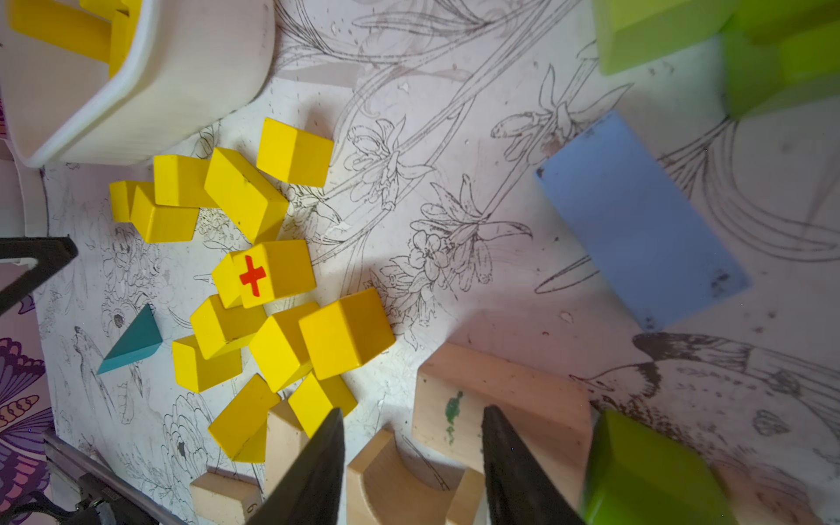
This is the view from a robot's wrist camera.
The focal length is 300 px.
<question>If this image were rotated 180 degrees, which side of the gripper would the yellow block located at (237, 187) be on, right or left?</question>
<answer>right</answer>
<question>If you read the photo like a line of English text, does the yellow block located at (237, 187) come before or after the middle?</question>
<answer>before</answer>
